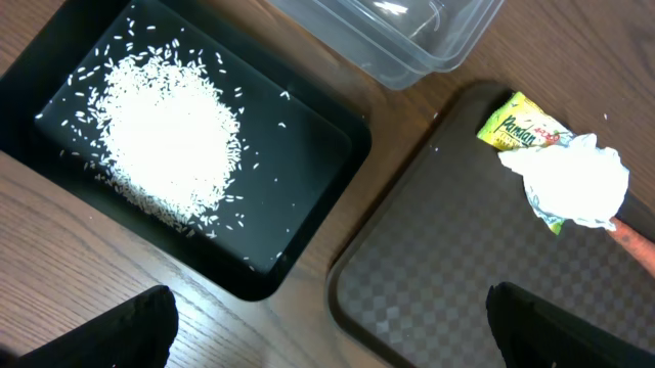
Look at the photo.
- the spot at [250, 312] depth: 32 centimeters
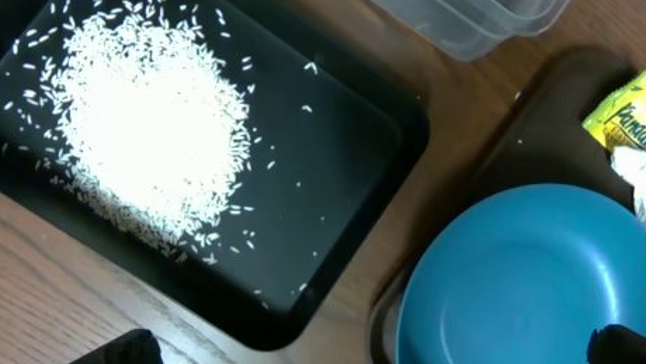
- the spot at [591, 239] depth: 31 centimeters
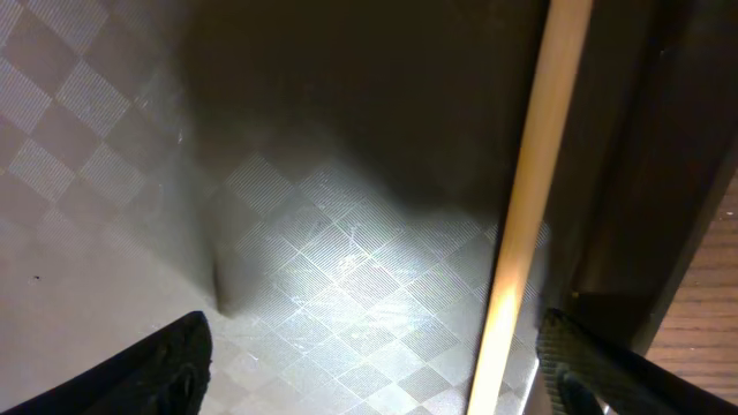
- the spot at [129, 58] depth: 8 centimeters
